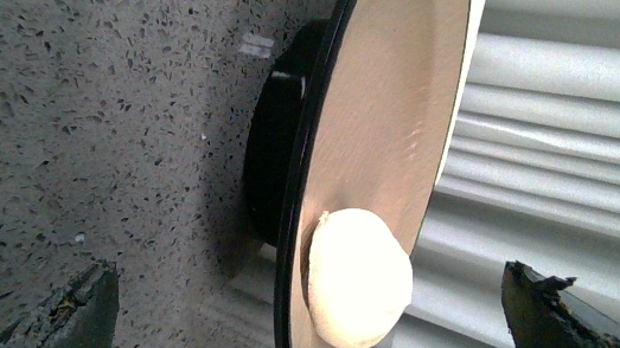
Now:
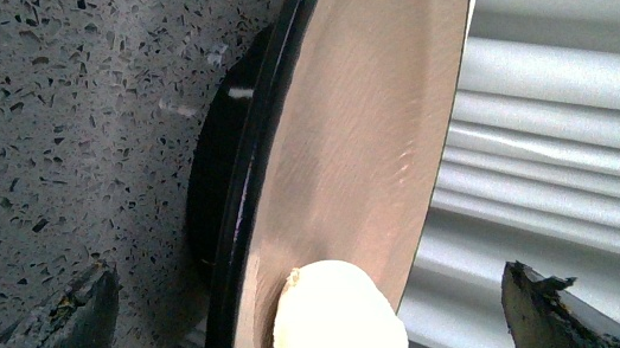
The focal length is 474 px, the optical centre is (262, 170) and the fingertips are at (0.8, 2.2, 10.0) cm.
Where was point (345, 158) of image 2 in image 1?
[364, 131]
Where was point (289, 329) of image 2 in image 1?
[321, 255]
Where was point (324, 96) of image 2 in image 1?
[348, 81]
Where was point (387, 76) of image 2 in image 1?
[399, 66]
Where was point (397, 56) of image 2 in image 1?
[408, 49]
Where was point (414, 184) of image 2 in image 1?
[422, 159]
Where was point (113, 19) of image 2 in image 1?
[207, 21]
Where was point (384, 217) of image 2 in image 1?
[396, 186]
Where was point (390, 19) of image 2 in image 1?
[402, 19]
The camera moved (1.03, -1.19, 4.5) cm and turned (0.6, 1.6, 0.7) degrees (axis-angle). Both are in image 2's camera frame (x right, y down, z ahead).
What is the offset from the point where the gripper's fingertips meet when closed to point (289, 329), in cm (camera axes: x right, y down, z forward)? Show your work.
In image 1: (321, 255)
Lens distortion: small
Without the rotation = (321, 255) rotated by (-0.6, -1.6, -0.7) degrees = (309, 259)
Shift in y = 259 − 329 = -70 px
Pixels from centre = 259 − 170 = 89 px
Depth = (focal length × move down − pixels from centre × move ahead) ÷ shift = (474 × (-1.19) − 89 × 4.5) ÷ (-70) = (-564.06 − 400.5) ÷ (-70) = -964.56 ÷ (-70) = 13.8 cm
Right of the camera = (x − centre x) × depth ÷ focal length = (289 − 262) × 13.8 ÷ 474 = 0.8 cm
Down from the camera = (y − centre y) × depth ÷ focal length = (329 − 170) × 13.8 ÷ 474 = 4.6 cm
Offset = (right, down, depth) − fingertips = (0.8, 4.6, 13.8) − (0.8, 2.2, 10.0) = (0.0, 2.4, 3.8) cm
If I closed now, would that point be between the fingertips? no
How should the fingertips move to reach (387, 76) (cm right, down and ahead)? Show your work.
In image 1: (399, 66)
Lens distortion: small
Without the rotation = (399, 66) rotated by (-0.6, -1.6, -0.7) degrees = (383, 70)
Shift in y = 70 − 76 = -6 px, too small to triangulate
Depth ≈ 20.5 cm
Right of the camera = (x − centre x) × depth ÷ focal length = (387 − 262) × 20.5 ÷ 474 = 5.4 cm
Down from the camera = (y − centre y) × depth ÷ focal length = (76 − 170) × 20.5 ÷ 474 = -4.1 cm
Offset = (right, down, depth) − fingertips = (5.4, -4.1, 20.5) − (0.8, 2.2, 10.0) = (4.6, -6.3, 10.5) cm
If I closed now, would that point be between the fingertips? no
